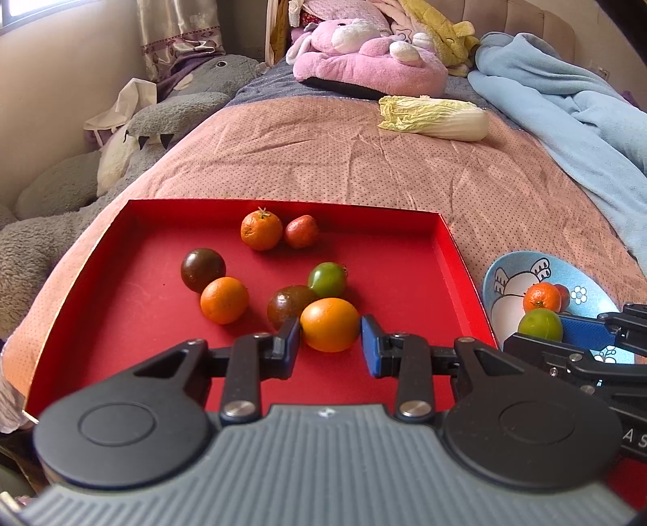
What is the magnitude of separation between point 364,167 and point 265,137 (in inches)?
6.30

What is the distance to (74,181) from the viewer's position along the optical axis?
69.7cm

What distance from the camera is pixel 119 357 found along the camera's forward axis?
18.0 centimetres

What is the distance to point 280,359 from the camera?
0.102m

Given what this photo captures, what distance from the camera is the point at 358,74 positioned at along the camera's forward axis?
556 millimetres

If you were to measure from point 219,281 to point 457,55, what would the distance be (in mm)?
1301

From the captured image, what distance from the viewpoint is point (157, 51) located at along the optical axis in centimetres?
106.6

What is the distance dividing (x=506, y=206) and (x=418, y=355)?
1.162 ft

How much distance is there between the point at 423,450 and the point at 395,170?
0.394 meters

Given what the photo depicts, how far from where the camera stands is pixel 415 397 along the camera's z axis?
64mm

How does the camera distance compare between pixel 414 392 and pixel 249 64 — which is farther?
pixel 249 64

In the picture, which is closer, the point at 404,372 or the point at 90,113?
the point at 404,372

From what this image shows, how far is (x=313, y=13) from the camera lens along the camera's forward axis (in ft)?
3.163

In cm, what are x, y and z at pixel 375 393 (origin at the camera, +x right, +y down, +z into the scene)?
(3.3, 10.0, 18.9)

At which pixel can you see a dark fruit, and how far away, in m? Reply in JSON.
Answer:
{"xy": [289, 306], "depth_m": 0.198}

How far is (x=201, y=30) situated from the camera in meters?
1.067

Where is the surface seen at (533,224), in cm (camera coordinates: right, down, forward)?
(27.3, -3.2, 33.1)
